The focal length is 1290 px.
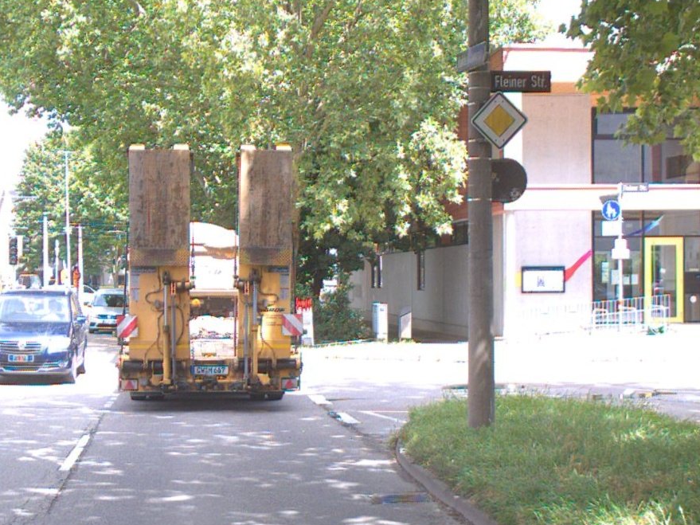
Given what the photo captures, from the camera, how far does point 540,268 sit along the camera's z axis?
4031cm

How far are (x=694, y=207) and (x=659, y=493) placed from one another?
1215 inches

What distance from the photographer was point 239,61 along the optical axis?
30.9 metres

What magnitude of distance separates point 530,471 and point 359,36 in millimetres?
25743

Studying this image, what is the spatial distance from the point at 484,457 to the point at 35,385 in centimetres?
1357

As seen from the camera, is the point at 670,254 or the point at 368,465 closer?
the point at 368,465

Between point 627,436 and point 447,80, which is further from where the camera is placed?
point 447,80

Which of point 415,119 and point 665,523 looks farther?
point 415,119

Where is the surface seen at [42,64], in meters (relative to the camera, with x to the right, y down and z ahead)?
(-9.73, -6.02, 40.24)

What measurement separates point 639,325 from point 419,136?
28.4 feet

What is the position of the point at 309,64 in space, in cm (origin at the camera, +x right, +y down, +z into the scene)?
(-115, -525, 3606)

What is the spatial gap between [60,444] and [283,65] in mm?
25896

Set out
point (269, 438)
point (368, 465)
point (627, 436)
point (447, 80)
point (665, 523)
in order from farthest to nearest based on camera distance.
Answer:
point (447, 80) → point (269, 438) → point (368, 465) → point (627, 436) → point (665, 523)

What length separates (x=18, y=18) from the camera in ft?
120

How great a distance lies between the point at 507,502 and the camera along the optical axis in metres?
8.61

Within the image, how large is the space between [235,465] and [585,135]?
30.5 meters

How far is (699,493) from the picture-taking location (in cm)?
759

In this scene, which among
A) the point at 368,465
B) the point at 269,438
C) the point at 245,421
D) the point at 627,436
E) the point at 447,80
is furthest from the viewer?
the point at 447,80

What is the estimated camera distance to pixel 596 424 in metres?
11.7

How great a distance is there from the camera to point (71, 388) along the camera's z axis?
21280 millimetres

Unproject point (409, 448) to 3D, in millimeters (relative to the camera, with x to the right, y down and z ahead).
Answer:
(549, 1636, 11975)

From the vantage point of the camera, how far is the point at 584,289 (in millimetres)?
40637

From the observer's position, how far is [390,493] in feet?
34.3
